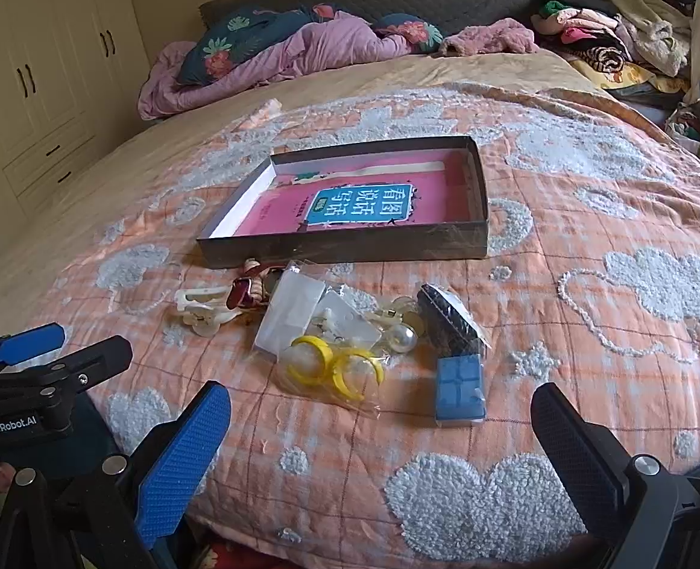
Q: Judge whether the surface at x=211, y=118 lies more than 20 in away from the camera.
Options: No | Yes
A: Yes
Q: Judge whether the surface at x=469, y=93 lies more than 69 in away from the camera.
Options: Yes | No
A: No
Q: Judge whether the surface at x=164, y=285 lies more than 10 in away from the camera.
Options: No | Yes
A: Yes
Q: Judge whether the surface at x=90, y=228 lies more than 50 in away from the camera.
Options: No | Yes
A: No
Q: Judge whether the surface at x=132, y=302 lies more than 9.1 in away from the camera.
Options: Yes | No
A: Yes
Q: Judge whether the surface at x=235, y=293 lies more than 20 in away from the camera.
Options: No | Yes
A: No
